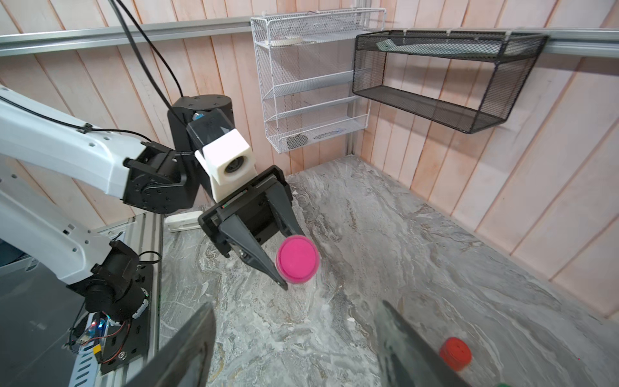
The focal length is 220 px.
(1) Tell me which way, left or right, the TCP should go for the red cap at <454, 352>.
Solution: right
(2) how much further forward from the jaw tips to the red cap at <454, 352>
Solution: 128 mm
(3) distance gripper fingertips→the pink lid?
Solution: 68 mm
